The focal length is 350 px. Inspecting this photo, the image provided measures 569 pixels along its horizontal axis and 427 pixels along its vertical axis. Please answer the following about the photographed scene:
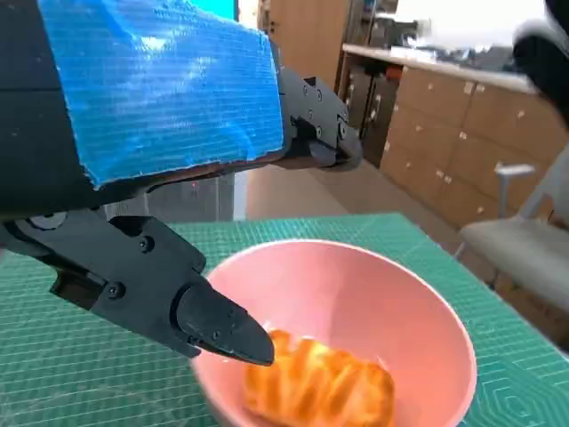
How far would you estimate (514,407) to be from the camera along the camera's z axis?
30.0 cm

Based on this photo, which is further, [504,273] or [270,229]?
[504,273]

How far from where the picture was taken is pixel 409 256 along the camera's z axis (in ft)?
1.641

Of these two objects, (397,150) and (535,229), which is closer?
(535,229)

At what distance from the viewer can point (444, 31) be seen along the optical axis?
7.921 feet

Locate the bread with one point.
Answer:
(321, 386)

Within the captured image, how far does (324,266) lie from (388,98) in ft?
7.871

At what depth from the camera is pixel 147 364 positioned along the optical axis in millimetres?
299

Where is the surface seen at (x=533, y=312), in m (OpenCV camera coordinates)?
(0.881, 0.341, 1.214)

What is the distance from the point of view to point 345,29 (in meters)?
3.284

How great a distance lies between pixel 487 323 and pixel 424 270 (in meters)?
0.101

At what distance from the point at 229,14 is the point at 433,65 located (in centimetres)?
152.0

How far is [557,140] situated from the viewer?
146.7 cm

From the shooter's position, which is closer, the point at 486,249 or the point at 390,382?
the point at 390,382

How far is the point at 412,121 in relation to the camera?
88.12 inches

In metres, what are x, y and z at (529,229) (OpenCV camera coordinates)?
(0.871, 0.051, 1.222)

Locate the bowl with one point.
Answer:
(382,298)

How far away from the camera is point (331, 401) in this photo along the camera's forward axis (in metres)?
0.216

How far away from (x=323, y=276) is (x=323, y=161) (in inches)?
8.89
